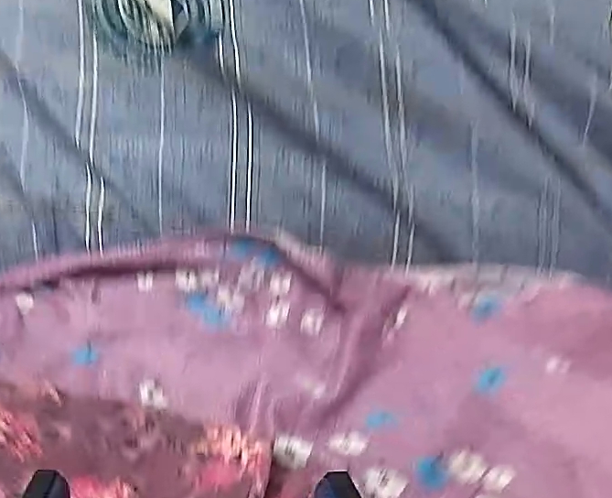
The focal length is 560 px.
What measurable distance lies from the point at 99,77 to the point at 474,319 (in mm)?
414

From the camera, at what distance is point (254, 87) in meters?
0.505

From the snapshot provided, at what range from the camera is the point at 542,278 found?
51.4cm

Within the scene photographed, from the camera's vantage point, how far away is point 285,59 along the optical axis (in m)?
0.506

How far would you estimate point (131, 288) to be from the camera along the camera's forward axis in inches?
19.89

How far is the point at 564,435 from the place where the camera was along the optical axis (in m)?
0.365

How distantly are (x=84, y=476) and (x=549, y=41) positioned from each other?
535 millimetres

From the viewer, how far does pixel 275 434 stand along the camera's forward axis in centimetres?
35.6

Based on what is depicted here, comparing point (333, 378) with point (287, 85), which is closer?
point (333, 378)

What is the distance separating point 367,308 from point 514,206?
17.9 centimetres

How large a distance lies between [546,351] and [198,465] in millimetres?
306

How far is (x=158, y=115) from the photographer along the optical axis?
1.693ft

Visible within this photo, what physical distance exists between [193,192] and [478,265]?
0.909 ft

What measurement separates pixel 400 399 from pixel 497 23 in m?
0.349

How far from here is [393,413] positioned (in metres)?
0.383

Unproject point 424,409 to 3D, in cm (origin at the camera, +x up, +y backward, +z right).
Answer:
(-11.1, -38.5, 8.7)

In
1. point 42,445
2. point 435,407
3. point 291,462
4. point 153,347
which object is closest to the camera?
point 42,445

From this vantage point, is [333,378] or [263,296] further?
[263,296]

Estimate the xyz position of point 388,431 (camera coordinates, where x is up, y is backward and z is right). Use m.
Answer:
(-0.121, -0.367, 0.059)

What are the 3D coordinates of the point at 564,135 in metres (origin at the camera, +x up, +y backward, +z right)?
(0.116, -0.504, 0.257)

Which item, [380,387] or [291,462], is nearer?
[291,462]

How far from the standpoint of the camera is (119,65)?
510 millimetres

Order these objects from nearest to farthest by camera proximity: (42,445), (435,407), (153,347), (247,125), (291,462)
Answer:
(42,445)
(291,462)
(435,407)
(153,347)
(247,125)
